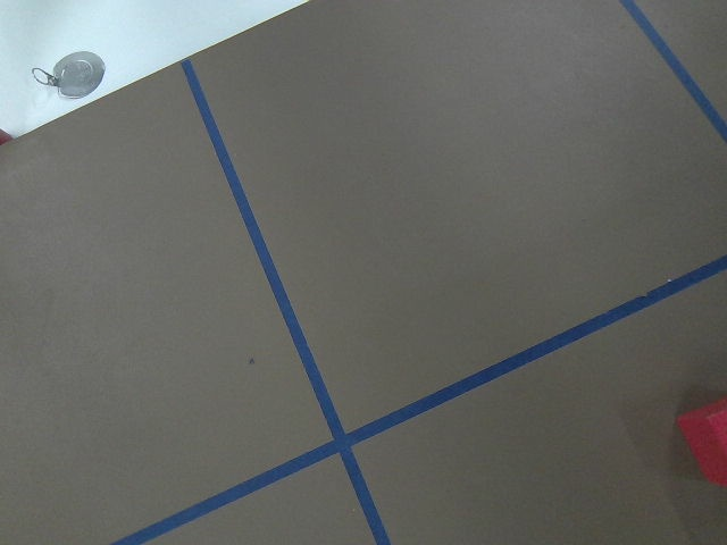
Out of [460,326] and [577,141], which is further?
[577,141]

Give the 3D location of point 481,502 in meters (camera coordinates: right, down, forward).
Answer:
(0.089, 0.173, 0.399)

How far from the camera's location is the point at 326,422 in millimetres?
427

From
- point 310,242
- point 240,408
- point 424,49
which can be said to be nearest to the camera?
point 240,408

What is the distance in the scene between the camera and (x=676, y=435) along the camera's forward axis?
39.5 centimetres

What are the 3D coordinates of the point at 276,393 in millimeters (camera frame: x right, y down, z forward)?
(-72, 98, 437)

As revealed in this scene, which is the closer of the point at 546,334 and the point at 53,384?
the point at 546,334

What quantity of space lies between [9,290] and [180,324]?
174 millimetres

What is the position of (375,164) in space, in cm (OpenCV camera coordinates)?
(1.1, -10.1, 48.0)

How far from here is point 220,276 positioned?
0.47 meters

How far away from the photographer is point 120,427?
0.45 meters

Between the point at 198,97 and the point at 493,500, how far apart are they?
450 millimetres

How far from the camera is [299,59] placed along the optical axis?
0.52 m

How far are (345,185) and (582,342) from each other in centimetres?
24.0

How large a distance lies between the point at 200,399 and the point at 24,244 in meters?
0.24

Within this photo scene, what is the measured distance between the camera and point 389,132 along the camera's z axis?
48.6 centimetres

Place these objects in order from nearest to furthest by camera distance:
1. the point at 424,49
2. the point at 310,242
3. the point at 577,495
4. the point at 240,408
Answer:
the point at 577,495, the point at 240,408, the point at 310,242, the point at 424,49

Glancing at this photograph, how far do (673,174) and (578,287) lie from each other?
130 millimetres

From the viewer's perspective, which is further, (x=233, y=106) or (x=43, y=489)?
(x=233, y=106)

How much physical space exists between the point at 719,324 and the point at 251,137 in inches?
16.93

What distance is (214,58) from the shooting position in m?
0.53

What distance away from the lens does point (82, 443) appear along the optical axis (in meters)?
0.45

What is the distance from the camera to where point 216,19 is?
2.044ft
